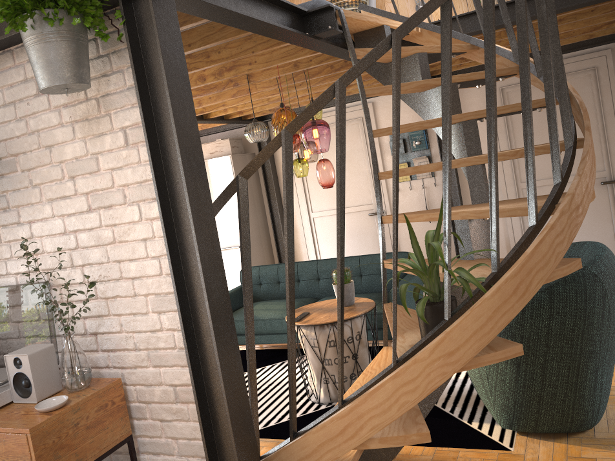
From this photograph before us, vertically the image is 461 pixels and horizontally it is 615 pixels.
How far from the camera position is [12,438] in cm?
195

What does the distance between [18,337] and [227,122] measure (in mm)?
4306

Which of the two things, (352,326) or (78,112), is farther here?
(352,326)

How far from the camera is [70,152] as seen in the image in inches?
88.9

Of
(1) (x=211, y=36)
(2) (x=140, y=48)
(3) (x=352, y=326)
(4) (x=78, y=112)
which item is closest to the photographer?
(2) (x=140, y=48)

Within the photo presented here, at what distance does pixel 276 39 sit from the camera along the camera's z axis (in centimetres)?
295

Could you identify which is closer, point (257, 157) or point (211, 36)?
point (257, 157)

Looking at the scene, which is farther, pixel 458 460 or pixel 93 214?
pixel 458 460

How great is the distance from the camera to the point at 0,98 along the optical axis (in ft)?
7.80

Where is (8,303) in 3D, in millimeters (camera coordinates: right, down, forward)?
(-1312, 318, 2529)

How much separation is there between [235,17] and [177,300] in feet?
4.09

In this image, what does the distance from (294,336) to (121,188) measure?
866 millimetres

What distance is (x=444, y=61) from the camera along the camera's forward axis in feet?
6.67

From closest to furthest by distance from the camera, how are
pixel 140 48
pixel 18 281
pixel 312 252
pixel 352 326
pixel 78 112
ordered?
pixel 140 48 → pixel 78 112 → pixel 18 281 → pixel 352 326 → pixel 312 252

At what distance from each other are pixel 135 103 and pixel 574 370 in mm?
2480

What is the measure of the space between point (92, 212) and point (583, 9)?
3358mm

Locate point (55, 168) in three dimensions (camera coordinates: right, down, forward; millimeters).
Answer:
(-1019, -253, 2305)

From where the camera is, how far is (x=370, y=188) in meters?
6.71

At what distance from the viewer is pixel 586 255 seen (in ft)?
10.6

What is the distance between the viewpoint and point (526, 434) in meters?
3.23

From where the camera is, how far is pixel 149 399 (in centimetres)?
229

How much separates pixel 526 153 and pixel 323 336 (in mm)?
2170

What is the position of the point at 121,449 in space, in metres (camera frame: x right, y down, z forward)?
(-0.77, 0.90, 2.40)
